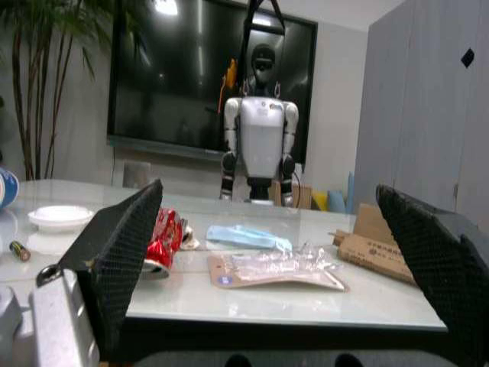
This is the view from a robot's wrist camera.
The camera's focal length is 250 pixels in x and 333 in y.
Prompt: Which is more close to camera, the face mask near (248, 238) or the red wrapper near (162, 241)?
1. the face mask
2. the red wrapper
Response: 2.

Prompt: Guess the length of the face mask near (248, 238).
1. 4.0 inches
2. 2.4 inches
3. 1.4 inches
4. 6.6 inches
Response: 4.

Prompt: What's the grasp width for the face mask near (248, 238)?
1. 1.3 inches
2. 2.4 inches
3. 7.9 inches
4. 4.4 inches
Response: 1.

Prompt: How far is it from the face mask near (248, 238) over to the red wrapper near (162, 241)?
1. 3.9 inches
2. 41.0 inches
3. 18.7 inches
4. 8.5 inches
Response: 4.

